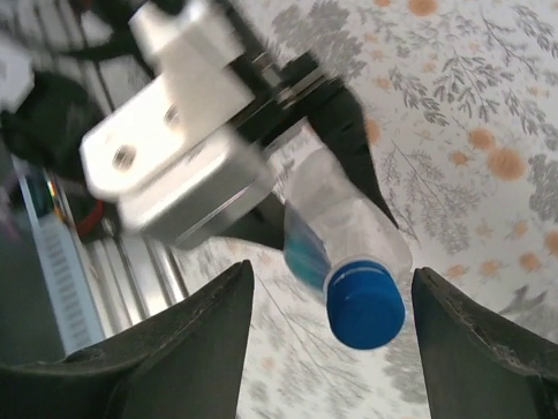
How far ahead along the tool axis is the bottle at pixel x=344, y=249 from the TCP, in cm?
4 cm
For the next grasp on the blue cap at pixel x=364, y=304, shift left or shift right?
right
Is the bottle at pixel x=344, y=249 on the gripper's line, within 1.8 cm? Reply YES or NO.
NO
